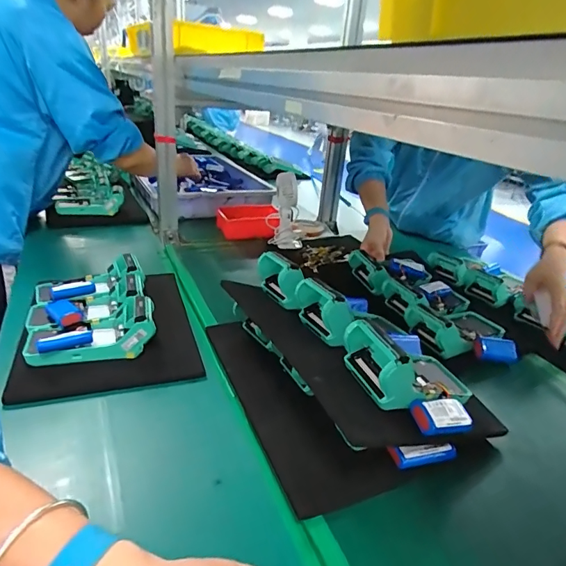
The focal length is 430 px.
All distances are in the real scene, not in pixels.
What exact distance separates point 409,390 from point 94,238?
87.5 cm

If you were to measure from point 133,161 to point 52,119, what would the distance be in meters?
0.18

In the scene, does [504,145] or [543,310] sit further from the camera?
[543,310]

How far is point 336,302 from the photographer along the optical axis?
1.676ft

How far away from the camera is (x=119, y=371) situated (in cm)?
61.1

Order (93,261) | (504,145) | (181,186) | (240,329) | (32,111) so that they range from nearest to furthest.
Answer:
(504,145) < (240,329) < (32,111) < (93,261) < (181,186)

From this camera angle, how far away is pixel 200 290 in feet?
2.94

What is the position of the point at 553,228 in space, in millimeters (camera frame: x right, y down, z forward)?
(500, -101, 793)

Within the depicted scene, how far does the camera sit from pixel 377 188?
104.5 cm

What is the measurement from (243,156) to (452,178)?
122.0 cm

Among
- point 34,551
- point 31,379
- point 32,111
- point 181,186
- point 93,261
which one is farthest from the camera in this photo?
point 181,186

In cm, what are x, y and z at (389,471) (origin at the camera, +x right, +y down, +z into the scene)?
(11.3, 19.9, 45.4)

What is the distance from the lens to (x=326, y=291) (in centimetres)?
52.7

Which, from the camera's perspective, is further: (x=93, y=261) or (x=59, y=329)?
(x=93, y=261)

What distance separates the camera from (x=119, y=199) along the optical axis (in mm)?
1116

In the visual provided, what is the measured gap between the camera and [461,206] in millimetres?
1135

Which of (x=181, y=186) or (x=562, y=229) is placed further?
(x=181, y=186)

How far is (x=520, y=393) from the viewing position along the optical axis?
63.3 cm

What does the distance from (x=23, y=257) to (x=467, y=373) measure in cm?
96.0

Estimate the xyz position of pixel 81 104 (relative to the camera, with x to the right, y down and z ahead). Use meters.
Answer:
(-0.430, -0.380, 0.912)

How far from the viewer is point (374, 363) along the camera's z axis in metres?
0.47

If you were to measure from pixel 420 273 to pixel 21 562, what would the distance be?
77.1cm

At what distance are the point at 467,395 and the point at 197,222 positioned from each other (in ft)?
2.83
